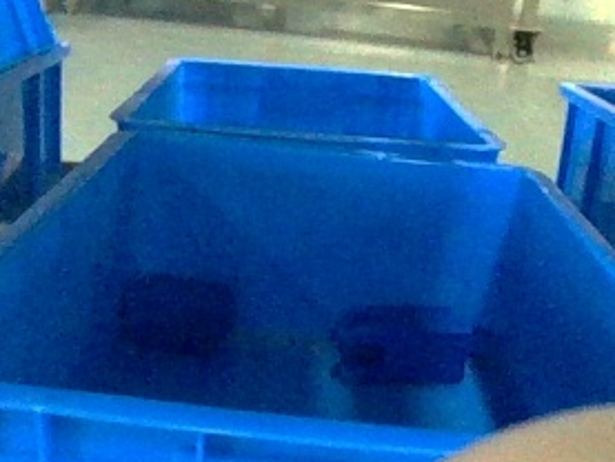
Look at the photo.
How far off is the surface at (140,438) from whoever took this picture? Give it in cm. 28.8 cm from the camera.
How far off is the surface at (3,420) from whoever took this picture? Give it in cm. 28.9 cm from the camera.
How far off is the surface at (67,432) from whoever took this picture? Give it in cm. 28.8 cm from the camera.
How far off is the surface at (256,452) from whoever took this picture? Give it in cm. 28.6 cm from the camera.
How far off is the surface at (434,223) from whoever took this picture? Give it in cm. 69.1 cm from the camera.
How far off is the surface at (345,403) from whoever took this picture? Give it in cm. 64.0 cm from the camera.
